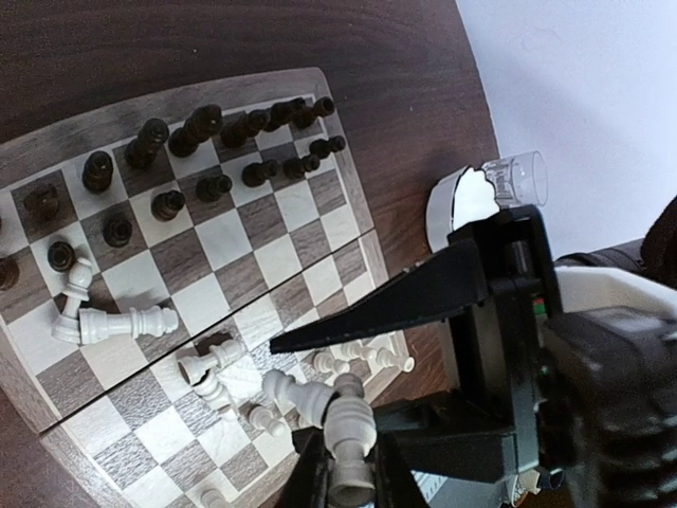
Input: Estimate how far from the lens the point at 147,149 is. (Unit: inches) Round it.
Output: approx. 6 in
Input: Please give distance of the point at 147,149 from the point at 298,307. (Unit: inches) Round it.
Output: approx. 6 in
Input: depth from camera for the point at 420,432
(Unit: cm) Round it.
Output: approx. 12 cm
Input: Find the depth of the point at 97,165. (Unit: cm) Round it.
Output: approx. 12 cm
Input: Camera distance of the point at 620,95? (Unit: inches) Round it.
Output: approx. 17 in
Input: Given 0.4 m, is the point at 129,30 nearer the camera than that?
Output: yes
